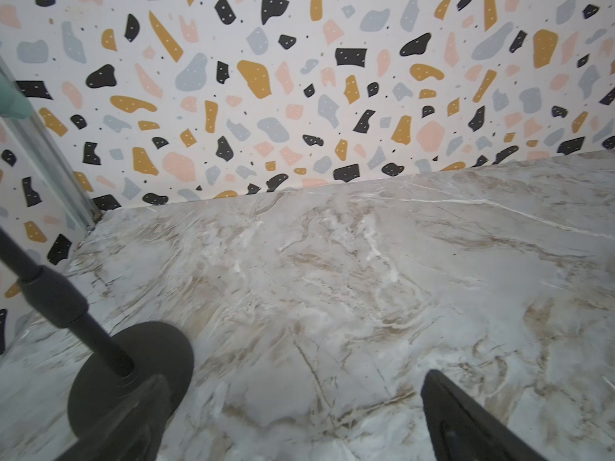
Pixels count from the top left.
(1) how far between the surface at (431, 250) and the surface at (579, 409)
(in inches)
Solution: 7.9
(2) Can you tell me which is farther away, the surface at (579, 409) or the surface at (431, 250)?
Solution: surface at (431, 250)
(3) The surface at (567, 341) from the surface at (160, 208), distance in inches?
Solution: 24.3
(4) Does the surface at (252, 366) lie beyond 20 in of the camera?
Solution: no
(5) Give me the direct distance from the surface at (458, 259) to the surface at (252, 366). (in inches)
Solution: 12.0
(6) What's the front-to-back distance from the surface at (567, 341) to the surface at (160, 208), relative to the camera in inches?
Solution: 8.3
(7) Find the distance between the surface at (458, 259) and the camera. (in inches)
Solution: 14.6
